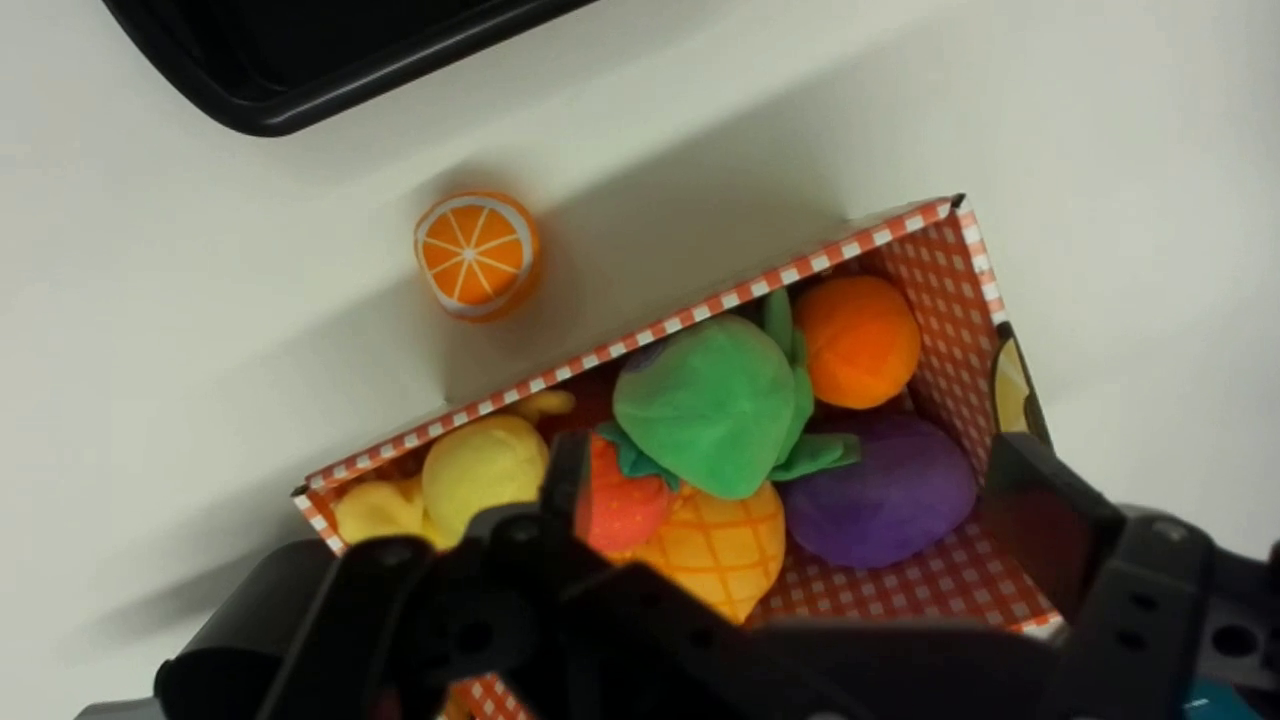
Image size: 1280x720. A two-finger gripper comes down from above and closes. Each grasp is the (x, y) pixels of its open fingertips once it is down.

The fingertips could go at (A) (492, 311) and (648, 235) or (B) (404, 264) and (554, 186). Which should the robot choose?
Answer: B

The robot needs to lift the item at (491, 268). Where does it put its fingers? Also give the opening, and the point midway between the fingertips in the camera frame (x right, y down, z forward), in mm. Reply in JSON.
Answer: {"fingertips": [[404, 268], [565, 201]], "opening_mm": 81, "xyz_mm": [-71, -56, 326]}

